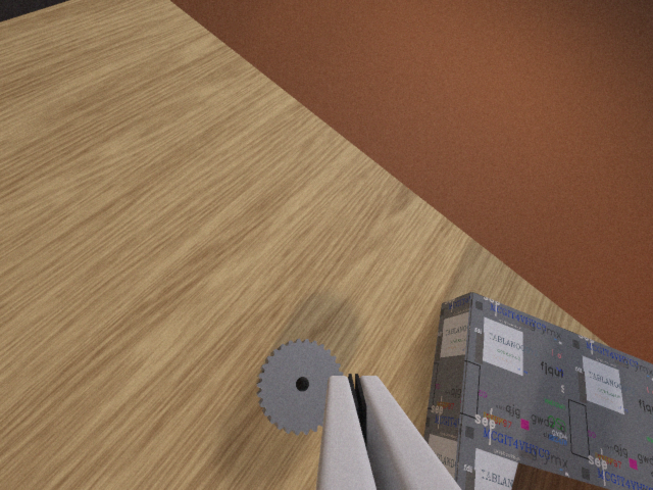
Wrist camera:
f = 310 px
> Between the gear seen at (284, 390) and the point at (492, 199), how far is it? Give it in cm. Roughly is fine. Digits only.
125
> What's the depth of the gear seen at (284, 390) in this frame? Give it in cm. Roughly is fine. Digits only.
16
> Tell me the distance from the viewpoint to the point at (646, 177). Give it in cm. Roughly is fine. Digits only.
151
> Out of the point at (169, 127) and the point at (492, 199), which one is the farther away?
point at (492, 199)
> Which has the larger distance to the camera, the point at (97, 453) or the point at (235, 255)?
point at (235, 255)
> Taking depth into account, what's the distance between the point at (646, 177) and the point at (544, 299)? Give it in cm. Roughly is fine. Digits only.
192
